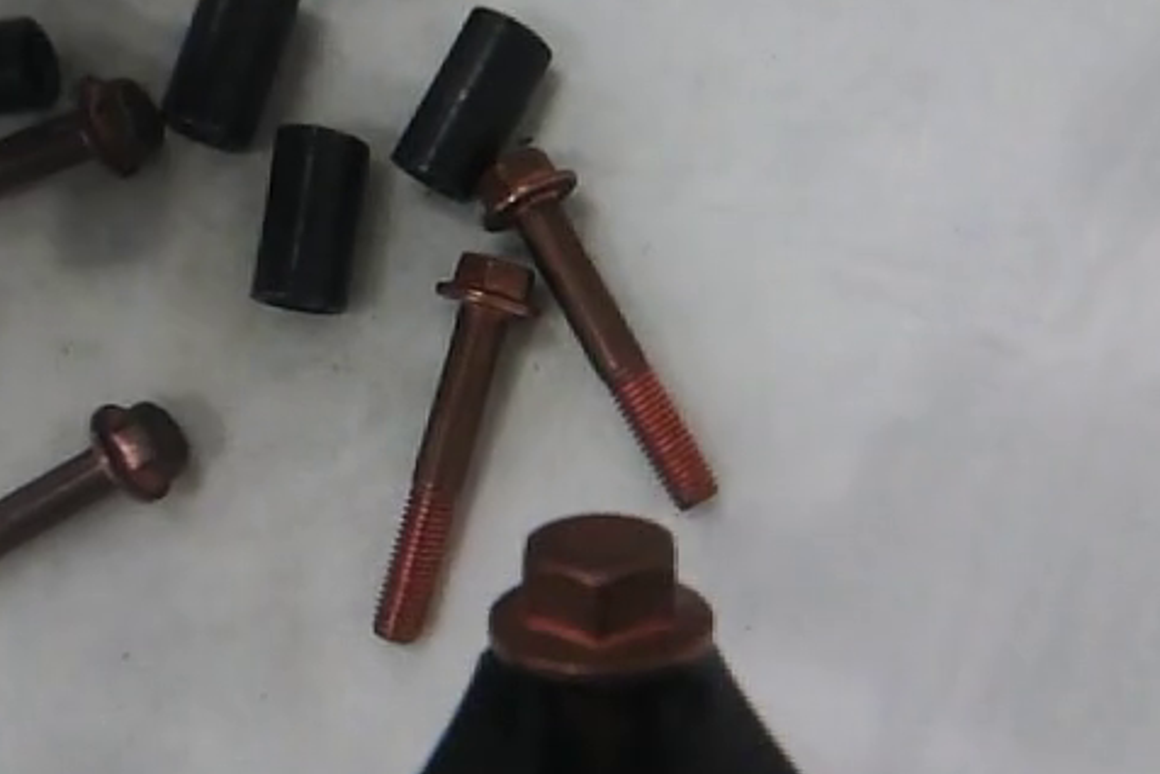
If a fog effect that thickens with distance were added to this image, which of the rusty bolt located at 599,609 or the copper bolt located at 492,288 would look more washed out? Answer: The copper bolt
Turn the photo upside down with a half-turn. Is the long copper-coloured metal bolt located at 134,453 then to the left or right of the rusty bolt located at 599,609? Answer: Right
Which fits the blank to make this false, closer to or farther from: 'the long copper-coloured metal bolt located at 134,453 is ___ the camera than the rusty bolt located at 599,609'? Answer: Closer to
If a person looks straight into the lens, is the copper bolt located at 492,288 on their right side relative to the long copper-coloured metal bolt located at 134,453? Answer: No
